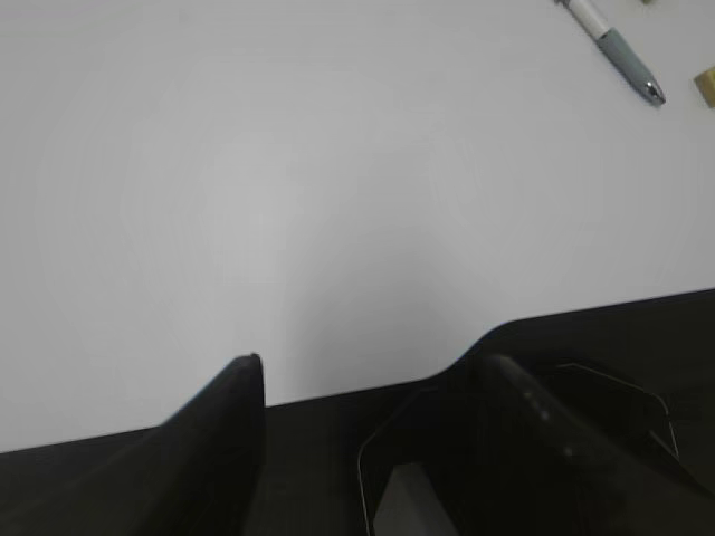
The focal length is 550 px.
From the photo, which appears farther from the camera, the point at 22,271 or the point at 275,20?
the point at 275,20

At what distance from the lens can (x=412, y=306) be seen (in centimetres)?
31.5

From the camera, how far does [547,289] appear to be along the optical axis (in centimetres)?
32.1

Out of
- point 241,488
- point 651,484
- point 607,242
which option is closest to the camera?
point 651,484

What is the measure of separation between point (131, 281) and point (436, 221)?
0.579 feet

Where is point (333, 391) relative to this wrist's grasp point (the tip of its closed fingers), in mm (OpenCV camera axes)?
(-16, 48, 186)

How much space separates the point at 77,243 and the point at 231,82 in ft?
0.42

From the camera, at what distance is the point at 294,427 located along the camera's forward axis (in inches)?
11.92

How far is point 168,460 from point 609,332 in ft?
0.99

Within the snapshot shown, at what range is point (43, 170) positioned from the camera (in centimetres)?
31.4

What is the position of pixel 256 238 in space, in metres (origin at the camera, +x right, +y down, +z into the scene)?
(-0.058, -0.006, 0.315)

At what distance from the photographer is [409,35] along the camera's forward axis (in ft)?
1.10

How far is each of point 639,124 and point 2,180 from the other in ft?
1.23

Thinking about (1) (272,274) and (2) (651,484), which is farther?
(1) (272,274)

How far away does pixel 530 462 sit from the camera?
0.09 meters

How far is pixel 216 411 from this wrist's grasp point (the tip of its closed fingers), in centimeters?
3.9

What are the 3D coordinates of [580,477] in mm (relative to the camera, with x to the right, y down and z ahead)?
(30, 30, 74)

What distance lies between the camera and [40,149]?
0.32 meters

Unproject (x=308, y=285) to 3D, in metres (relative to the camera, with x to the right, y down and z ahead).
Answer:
(-0.028, 0.021, 0.313)

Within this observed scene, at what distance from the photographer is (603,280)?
0.32m

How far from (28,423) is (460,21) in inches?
13.23

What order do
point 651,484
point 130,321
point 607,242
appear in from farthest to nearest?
point 607,242
point 130,321
point 651,484

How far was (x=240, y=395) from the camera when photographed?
0.10 meters

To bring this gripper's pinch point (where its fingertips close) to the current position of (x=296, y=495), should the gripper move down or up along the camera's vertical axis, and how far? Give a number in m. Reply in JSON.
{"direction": "down", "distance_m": 0.101}

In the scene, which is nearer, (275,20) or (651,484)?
(651,484)

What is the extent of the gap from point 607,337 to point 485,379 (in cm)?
24.4

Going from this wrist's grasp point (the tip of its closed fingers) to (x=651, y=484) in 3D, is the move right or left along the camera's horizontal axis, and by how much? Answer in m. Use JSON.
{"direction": "right", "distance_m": 0.036}
